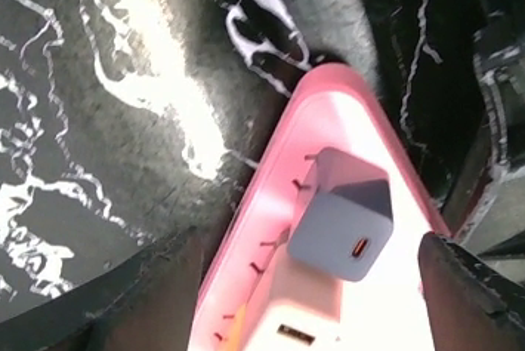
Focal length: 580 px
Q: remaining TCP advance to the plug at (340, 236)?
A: About 2.0 cm.
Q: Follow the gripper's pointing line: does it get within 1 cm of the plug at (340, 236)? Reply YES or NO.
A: NO.
